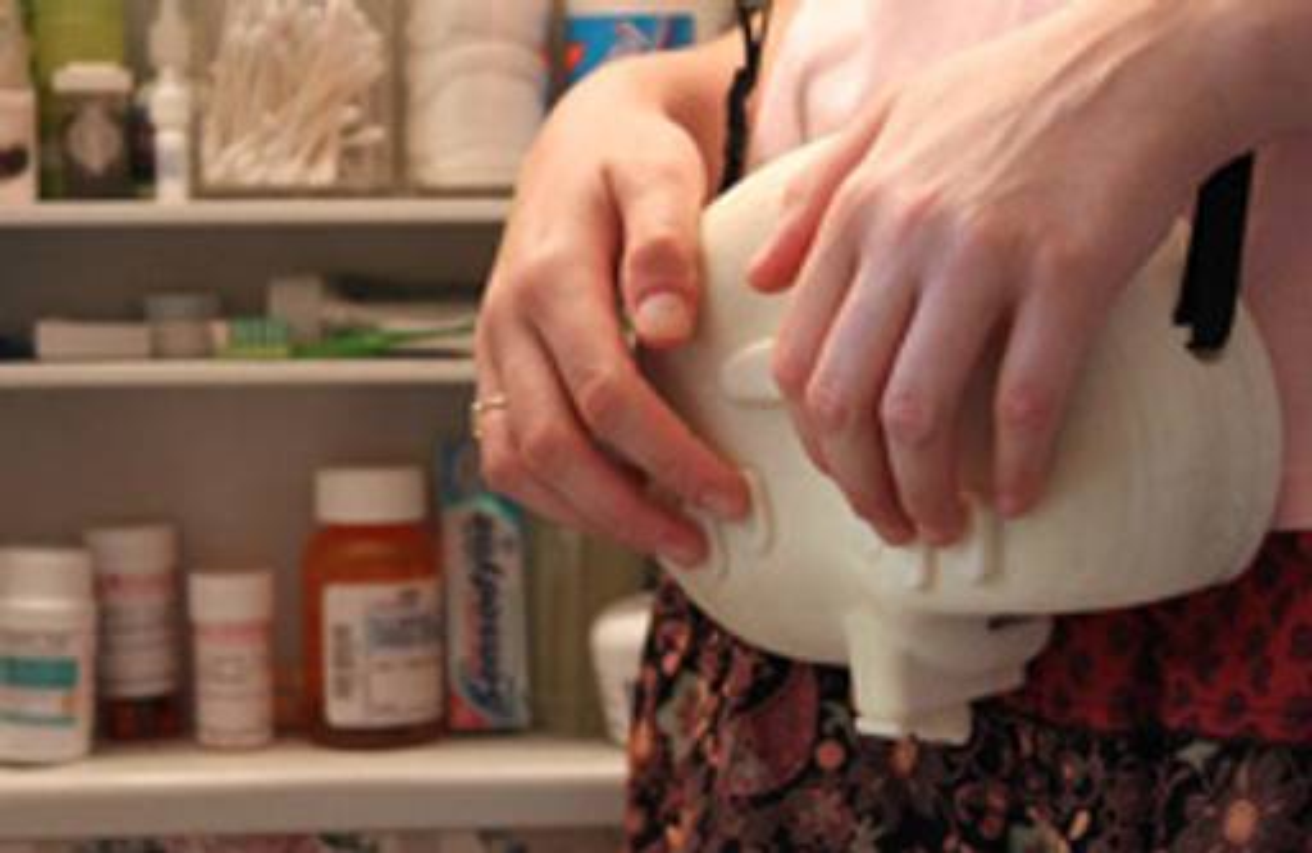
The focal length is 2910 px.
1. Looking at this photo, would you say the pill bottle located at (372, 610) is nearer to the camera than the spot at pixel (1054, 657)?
No
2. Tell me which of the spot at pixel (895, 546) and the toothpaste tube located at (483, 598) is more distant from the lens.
toothpaste tube located at (483, 598)
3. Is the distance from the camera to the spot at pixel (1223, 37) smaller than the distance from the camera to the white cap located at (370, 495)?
Yes
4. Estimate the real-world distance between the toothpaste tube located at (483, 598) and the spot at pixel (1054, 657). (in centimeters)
48.8
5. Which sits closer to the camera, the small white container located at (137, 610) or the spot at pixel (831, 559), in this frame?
spot at pixel (831, 559)
